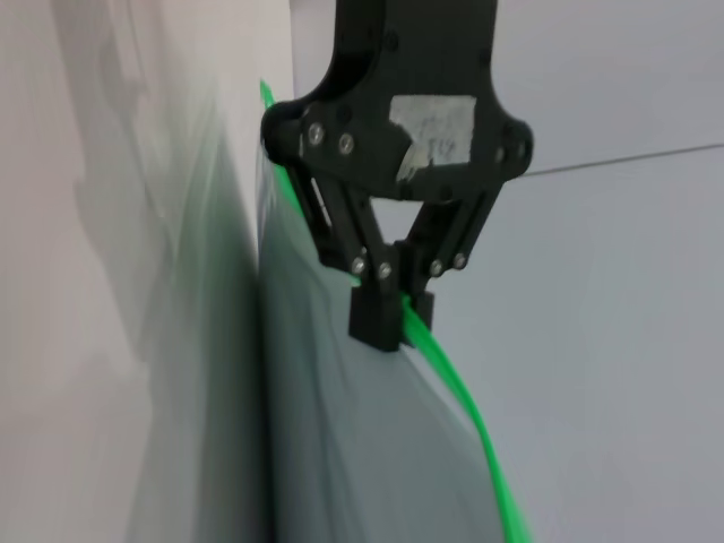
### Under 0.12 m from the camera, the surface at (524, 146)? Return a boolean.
False

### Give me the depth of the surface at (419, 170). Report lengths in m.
0.152 m

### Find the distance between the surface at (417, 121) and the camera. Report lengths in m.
0.149 m

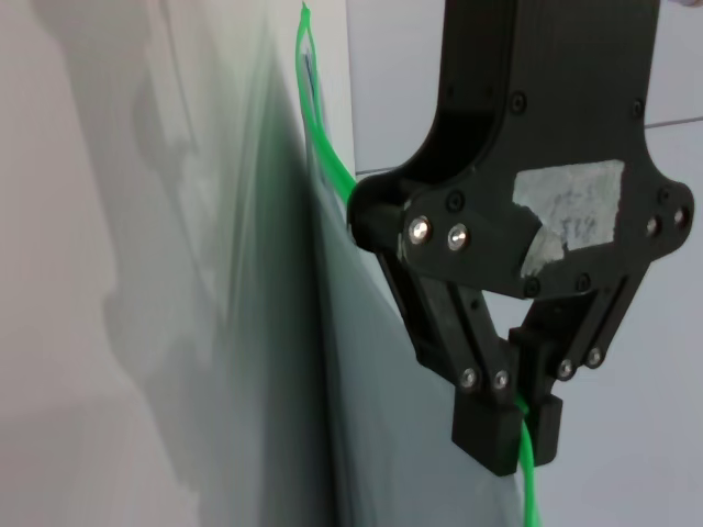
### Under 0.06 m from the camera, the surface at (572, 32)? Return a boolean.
False

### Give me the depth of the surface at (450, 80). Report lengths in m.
0.114 m

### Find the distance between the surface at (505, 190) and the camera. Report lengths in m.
0.108 m

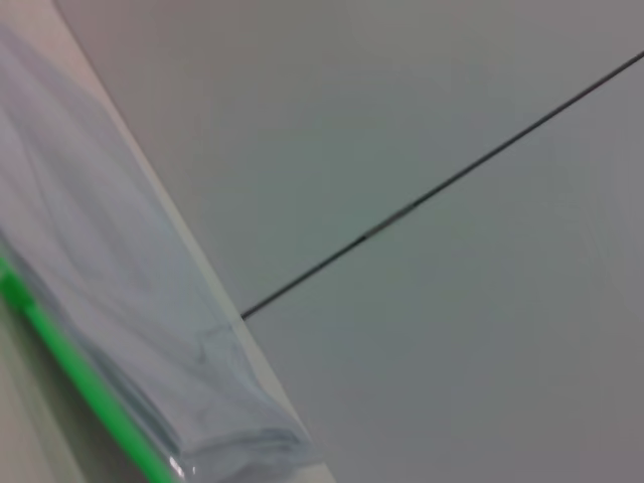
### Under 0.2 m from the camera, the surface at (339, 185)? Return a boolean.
False

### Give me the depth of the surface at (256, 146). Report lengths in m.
0.481 m

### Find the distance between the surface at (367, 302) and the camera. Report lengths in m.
0.446 m

